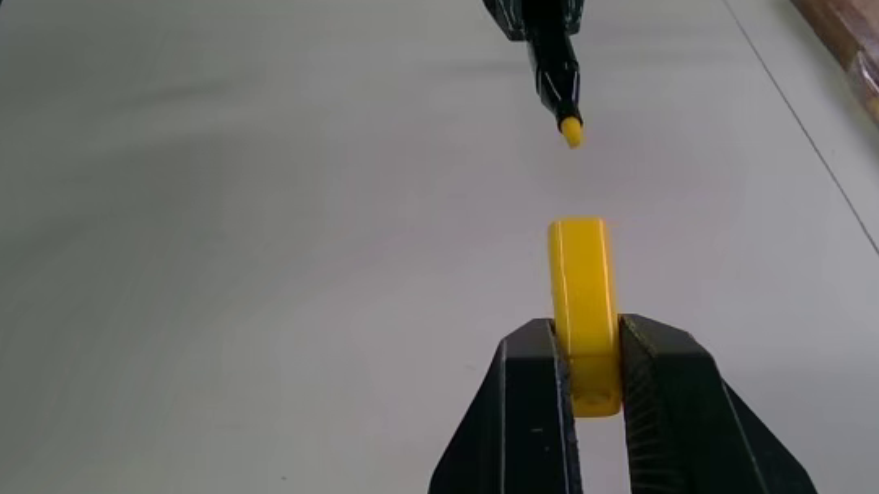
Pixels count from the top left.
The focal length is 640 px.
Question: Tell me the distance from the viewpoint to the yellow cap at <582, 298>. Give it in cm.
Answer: ~9.8 cm

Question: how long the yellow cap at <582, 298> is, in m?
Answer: ~0.032 m

